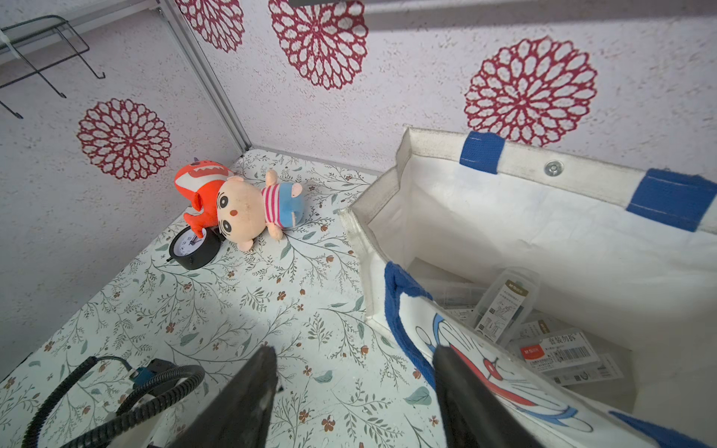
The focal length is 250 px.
> Not the length, the width: how wide is the alarm clock at x=192, y=251? Give it in cm. No need to be exact.
10
> What's the range from the camera to the orange plush at x=200, y=179? Give it in cm. No need to be exact.
57
> Please report the distance between the lens and the canvas bag at x=613, y=229. Give it in cm. No need to be exact.
22
> Need depth of the alarm clock at x=192, y=251 from the camera. Give it in cm. No need to be exact.
51
